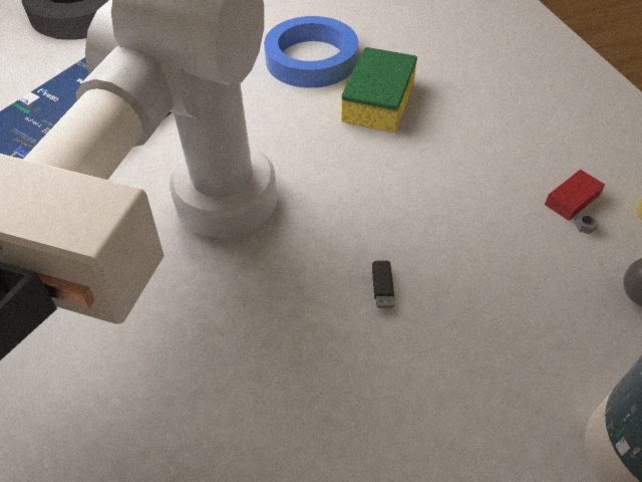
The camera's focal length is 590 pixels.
Tell me how far into the scene the sponge @ (378, 89) sits, measured from the camera. Answer in cm. -> 60.3 centimeters.
quick q: pixel (76, 175) farther from cam than the plug @ (383, 284)? Answer yes or no. -> No.
Assess if pixel (631, 378) is at a larger distance from the camera than pixel (226, 229). Answer yes or no. -> No.
Which is nearer in depth, pixel (276, 226) or pixel (138, 70)? -> Pixel (138, 70).
